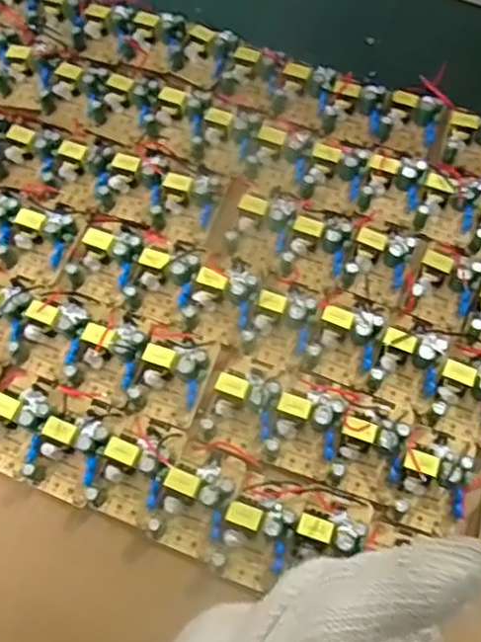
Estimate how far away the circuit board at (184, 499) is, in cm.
32.1
